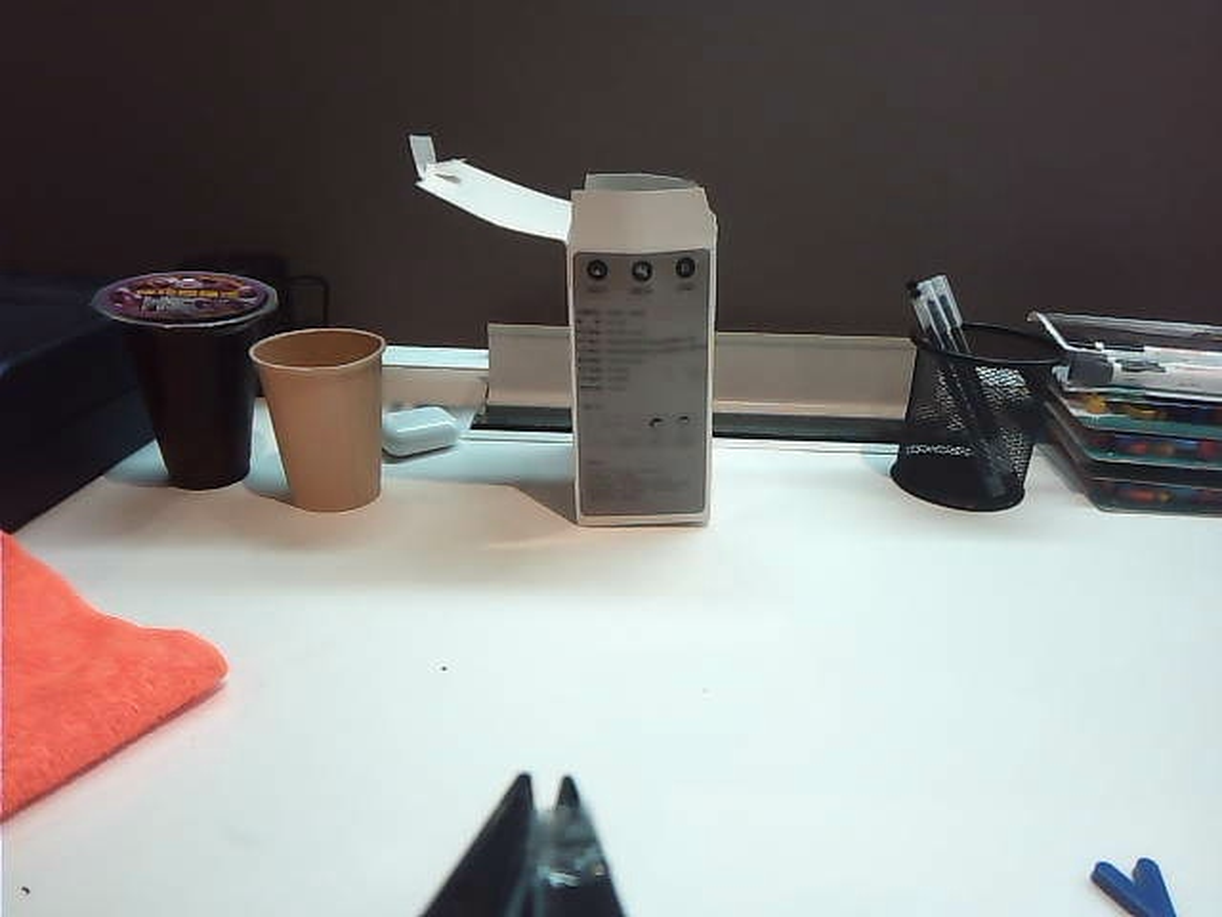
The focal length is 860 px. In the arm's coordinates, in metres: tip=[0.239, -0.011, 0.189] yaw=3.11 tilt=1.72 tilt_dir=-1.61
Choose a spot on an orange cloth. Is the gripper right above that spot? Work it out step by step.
Orange cloth: pixel (96, 679)
Where the gripper would land: below the picture
Gap right in the picture ≈ -0.203 m
Gap up in the picture ≈ 0.216 m
Picture right, in the arm's axes = (cos(yaw), sin(yaw)) = (cos(3.11), sin(3.11)) = (-1.000, 0.032)
Picture up, in the arm's axes = (-sin(yaw), cos(yaw)) = (-0.032, -1.000)
Move = gap right × picture right + gap up × picture up = -0.203 × (-1.000, 0.032) + 0.216 × (-0.032, -1.000) = (0.196, -0.222) m
New position = tip + move = (0.239, -0.011) + (0.196, -0.222) = (0.435, -0.233) m
Distance to move = √(0.196² + (-0.222)²) = 0.296 m
Lined up (within 0.02 m)? 0.296 ≥ 0.02, so no
